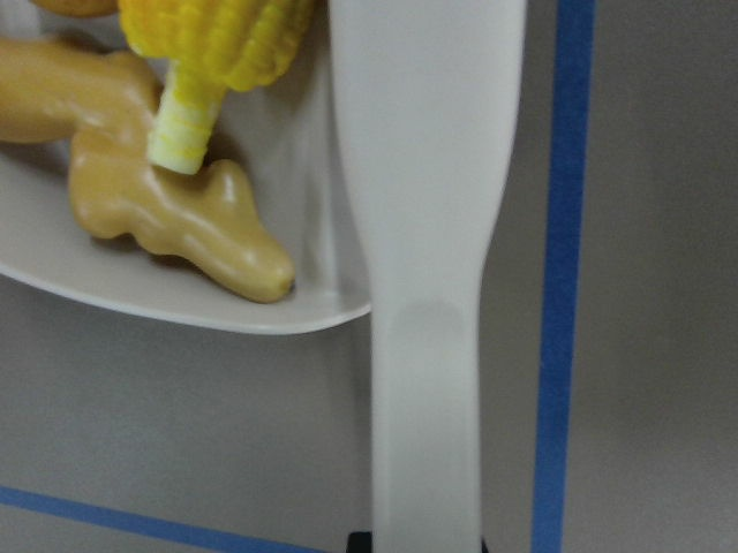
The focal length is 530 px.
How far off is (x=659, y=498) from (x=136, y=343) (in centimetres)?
20.0

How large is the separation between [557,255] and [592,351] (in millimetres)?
33

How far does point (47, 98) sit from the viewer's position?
0.165 meters

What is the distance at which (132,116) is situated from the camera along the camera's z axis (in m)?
0.164

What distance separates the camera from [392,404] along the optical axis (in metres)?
0.120

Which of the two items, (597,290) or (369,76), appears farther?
(597,290)

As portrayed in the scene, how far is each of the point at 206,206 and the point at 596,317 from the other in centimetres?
12.6

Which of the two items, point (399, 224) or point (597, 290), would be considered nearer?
point (399, 224)

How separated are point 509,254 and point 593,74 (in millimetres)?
57

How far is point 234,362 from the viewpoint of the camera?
8.14 inches

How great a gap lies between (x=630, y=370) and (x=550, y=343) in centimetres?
2.5

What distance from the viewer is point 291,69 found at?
0.555ft

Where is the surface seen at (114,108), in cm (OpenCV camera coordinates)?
(-7.9, -5.1, 16.4)

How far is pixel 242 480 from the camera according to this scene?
21.8cm

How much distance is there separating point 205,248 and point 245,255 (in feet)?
0.040

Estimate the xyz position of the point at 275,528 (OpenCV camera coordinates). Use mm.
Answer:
(-39, 104, 218)

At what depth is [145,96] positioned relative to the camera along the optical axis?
0.164 m

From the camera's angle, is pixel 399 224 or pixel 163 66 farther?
pixel 163 66

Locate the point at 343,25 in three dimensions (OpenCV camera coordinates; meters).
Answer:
(-0.006, -0.051, 0.109)

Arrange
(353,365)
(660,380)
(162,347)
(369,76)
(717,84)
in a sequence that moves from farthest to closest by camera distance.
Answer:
(162,347), (353,365), (660,380), (717,84), (369,76)

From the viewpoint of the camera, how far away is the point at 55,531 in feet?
0.841

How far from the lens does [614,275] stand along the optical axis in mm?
161

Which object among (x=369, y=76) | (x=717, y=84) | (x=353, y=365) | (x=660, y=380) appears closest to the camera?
(x=369, y=76)
